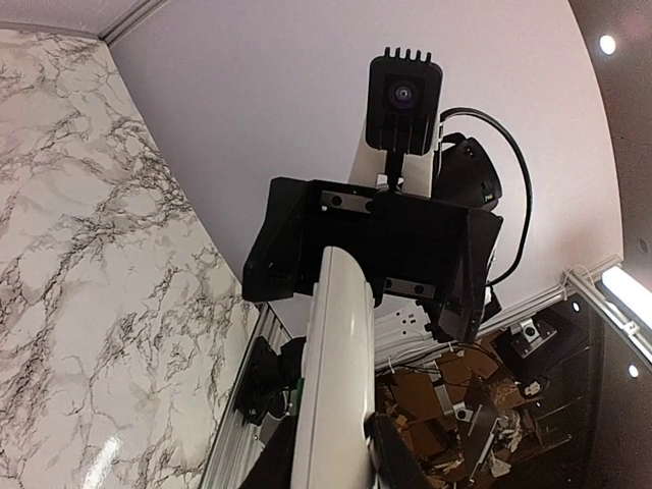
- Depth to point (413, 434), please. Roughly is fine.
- Looks like 2.53 m.
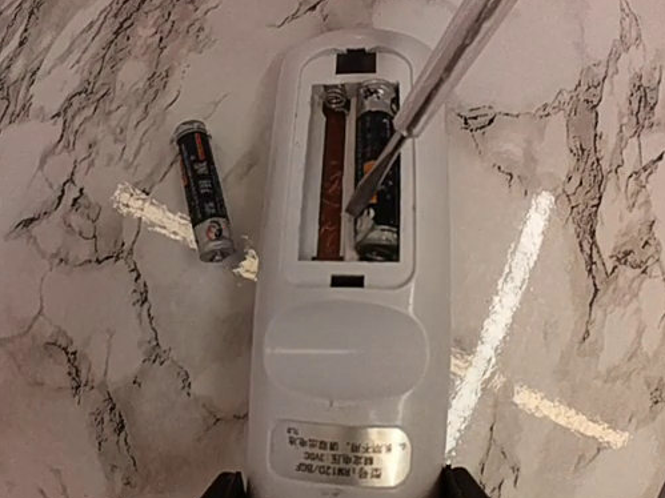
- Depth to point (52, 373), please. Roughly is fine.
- Looks like 0.12 m.
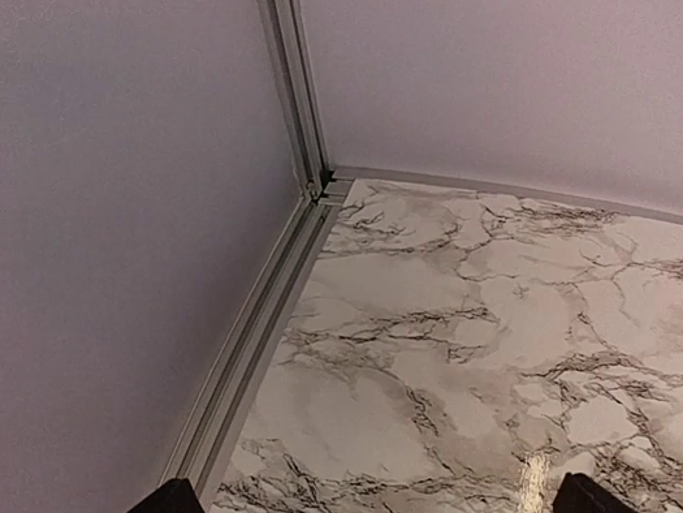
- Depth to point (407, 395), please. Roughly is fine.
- Looks like 0.32 m.
